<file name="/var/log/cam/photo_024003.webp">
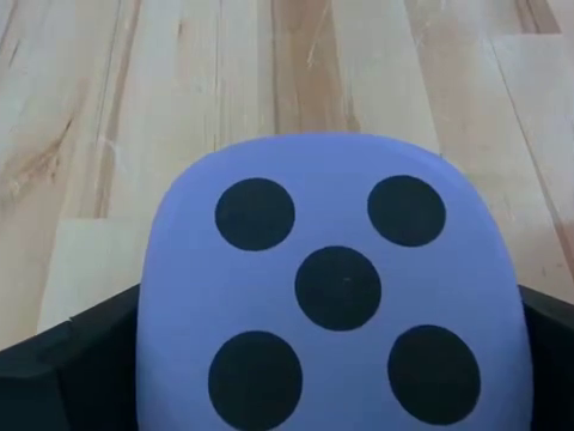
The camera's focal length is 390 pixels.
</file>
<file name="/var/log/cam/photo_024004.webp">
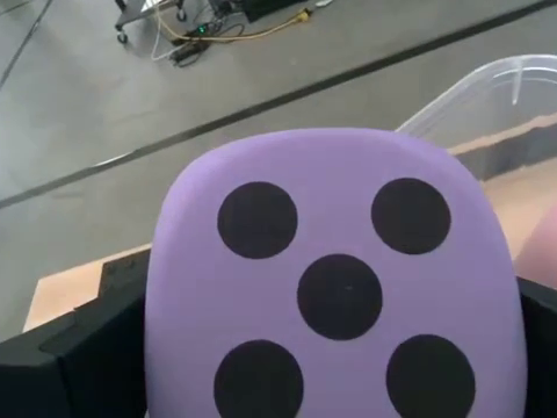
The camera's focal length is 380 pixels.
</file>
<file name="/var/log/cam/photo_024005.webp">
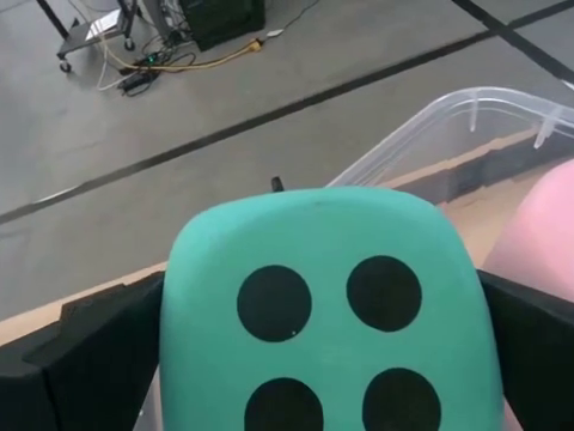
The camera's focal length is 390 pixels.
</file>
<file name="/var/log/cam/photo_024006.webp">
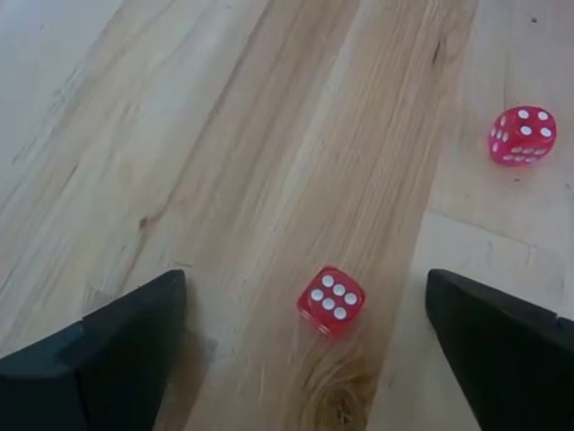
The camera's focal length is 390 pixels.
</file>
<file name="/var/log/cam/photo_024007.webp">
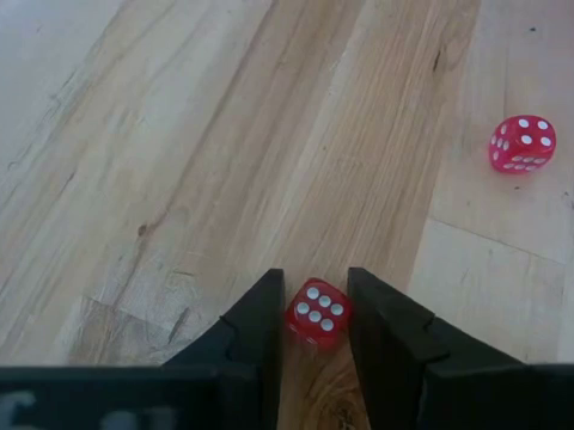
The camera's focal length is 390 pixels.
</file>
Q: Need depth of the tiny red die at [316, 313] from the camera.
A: 10.0cm
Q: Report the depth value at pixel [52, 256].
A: 11.1cm
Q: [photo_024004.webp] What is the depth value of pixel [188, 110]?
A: 212.1cm
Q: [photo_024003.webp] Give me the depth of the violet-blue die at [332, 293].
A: 7.2cm
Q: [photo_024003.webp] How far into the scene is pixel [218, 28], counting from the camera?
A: 21.9cm
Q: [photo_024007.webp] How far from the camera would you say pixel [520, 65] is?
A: 14.2cm
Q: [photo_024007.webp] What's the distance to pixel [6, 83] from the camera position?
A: 13.0cm
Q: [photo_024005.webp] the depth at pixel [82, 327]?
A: 7.0cm
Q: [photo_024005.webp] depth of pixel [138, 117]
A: 222.9cm
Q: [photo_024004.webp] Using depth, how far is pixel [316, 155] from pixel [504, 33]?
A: 210.0cm
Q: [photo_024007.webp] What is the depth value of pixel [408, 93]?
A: 13.6cm
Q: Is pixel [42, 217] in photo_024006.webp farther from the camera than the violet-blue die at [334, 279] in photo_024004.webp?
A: Yep
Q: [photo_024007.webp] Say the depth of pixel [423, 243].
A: 11.7cm
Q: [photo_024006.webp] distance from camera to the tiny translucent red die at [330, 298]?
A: 9.7cm
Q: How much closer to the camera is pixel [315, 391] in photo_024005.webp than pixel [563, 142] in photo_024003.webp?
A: 10.9cm
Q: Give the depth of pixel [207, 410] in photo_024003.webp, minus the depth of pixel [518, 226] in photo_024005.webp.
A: -7.4cm
